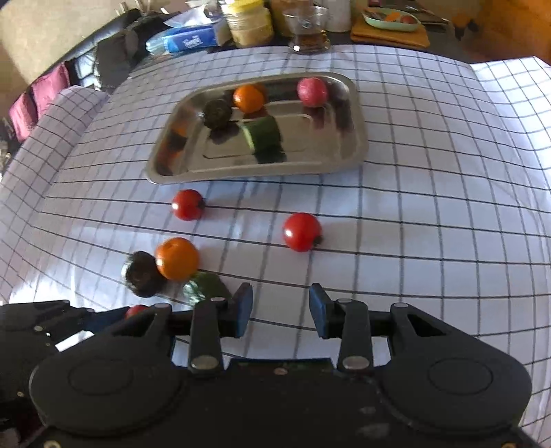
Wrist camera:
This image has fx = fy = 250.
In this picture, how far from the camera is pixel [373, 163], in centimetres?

26.5 cm

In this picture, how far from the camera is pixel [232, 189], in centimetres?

27.9 cm

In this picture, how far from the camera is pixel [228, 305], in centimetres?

9.6 cm

